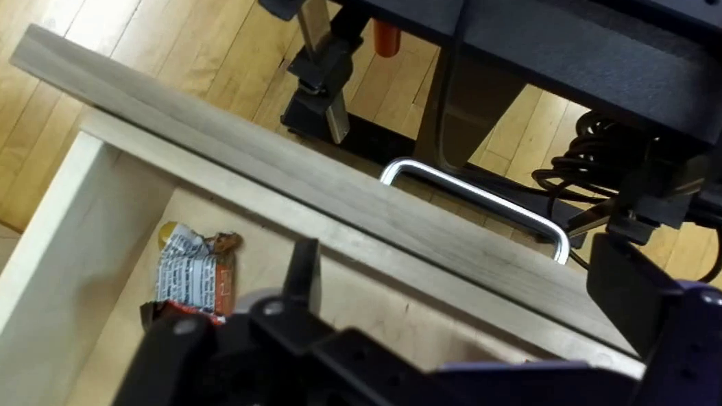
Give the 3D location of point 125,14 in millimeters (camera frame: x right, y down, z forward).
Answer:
(-518, -415, 1097)

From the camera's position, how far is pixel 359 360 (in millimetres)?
87

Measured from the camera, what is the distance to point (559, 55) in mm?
232

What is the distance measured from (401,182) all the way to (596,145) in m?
0.690

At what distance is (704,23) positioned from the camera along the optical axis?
219 mm

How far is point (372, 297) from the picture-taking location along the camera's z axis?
30.1cm

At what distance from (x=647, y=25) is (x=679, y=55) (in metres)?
0.020

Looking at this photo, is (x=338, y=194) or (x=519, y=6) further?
(x=519, y=6)

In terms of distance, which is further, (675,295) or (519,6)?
(519,6)

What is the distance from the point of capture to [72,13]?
3.617ft

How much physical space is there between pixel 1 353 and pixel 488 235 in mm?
220

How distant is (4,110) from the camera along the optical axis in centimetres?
107.6

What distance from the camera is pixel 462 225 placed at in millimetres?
197

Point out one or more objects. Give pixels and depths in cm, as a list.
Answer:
- printed orange-and-white wrapper [189,281]: 28.2 cm

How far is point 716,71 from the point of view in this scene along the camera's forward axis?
0.228 meters

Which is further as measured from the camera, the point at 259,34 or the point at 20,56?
the point at 259,34

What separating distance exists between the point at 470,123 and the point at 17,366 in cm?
46.7

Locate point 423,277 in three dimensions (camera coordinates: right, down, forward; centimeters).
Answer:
(2.6, 3.1, 21.1)
